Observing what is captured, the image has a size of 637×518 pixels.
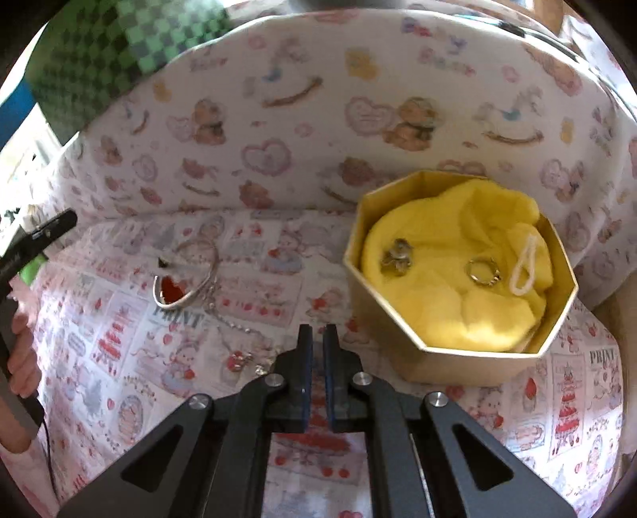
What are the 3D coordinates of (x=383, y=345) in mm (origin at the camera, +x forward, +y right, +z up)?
(109, 32, -36)

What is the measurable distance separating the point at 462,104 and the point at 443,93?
0.01 m

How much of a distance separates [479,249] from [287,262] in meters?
0.12

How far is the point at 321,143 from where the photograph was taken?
137 millimetres

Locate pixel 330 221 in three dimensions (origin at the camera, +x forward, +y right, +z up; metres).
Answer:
(0.176, 0.010, 0.035)

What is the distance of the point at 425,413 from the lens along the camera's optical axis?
0.198ft

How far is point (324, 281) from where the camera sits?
0.15 m

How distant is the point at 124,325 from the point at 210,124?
0.554 feet

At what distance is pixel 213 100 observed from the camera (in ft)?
0.39

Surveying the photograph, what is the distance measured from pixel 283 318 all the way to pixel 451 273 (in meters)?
0.10

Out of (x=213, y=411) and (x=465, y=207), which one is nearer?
(x=213, y=411)

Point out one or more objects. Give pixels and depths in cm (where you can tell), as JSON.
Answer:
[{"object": "silver bangle", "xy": [207, 275]}, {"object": "gold octagonal box", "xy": [458, 359], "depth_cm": 7.0}, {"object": "ring", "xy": [483, 272]}, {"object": "yellow pouch", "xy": [450, 311], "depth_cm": 9.4}, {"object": "red heart", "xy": [171, 288], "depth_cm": 15.4}, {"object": "red charm", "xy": [239, 359], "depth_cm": 12.6}]

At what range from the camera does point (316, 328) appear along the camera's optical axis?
0.432 ft

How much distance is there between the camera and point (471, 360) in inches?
2.69

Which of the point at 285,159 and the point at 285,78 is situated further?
the point at 285,159

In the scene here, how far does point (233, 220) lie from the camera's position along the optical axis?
19.5cm

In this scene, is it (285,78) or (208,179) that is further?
(208,179)

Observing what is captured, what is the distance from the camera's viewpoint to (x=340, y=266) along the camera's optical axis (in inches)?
6.07
